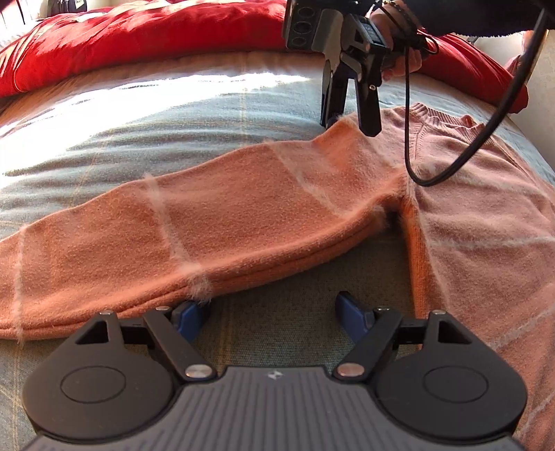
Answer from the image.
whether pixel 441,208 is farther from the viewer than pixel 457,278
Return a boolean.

True

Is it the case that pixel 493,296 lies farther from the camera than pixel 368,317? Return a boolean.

True

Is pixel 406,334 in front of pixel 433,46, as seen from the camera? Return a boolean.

True

